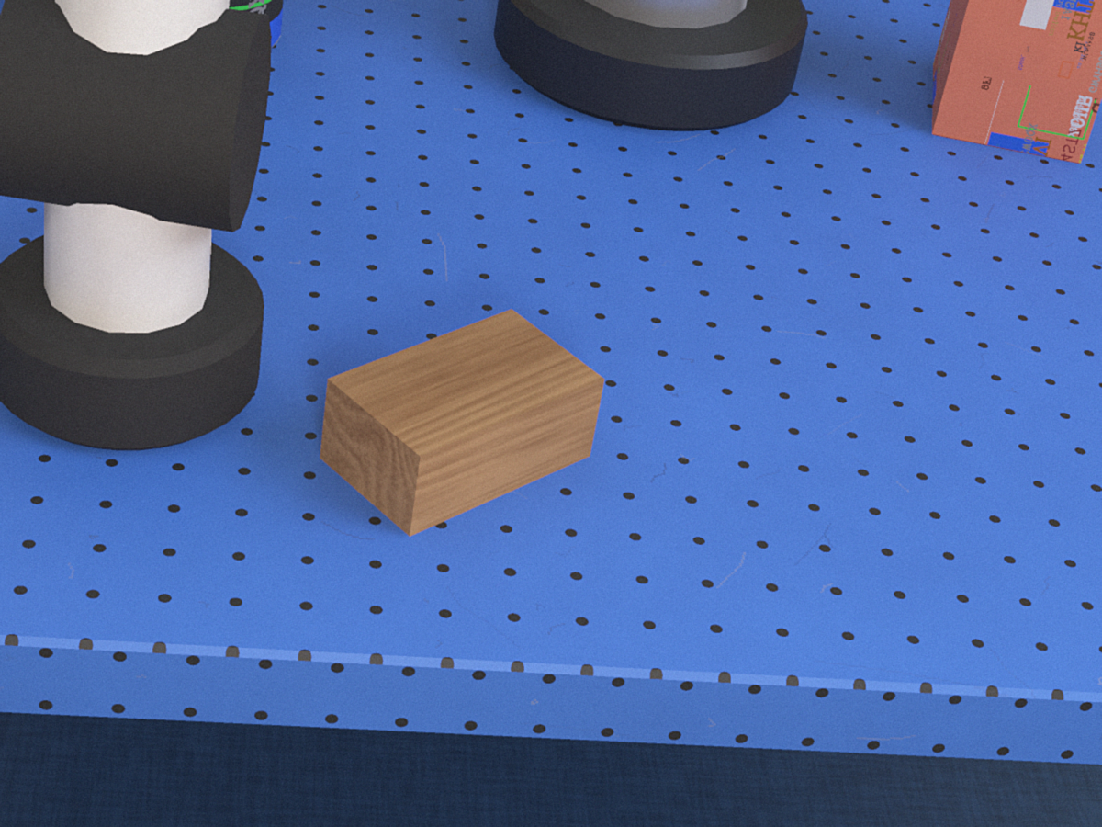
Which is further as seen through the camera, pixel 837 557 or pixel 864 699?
pixel 837 557

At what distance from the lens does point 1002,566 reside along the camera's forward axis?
0.697m

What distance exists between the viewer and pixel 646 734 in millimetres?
649

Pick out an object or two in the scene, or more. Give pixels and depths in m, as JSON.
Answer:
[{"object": "block", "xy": [459, 420], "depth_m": 0.667}]

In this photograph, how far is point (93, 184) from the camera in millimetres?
635

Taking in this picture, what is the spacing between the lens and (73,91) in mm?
621

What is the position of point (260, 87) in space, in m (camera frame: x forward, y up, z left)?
(0.664, 0.099, 0.088)

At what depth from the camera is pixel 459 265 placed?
2.610 feet

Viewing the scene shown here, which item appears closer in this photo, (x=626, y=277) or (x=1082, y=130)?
(x=626, y=277)

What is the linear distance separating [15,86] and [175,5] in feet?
0.168

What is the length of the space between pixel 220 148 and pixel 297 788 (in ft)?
2.831

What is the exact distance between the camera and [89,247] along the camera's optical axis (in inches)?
25.84

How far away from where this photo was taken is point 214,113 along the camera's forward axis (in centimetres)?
62.2

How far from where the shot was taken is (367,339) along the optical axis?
2.459 ft

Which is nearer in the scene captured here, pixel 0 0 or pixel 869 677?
pixel 869 677

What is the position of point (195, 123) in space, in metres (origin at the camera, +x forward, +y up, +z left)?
(0.622, 0.083, 0.102)

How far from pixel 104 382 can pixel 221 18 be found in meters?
0.116

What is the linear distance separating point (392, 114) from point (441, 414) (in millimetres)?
244
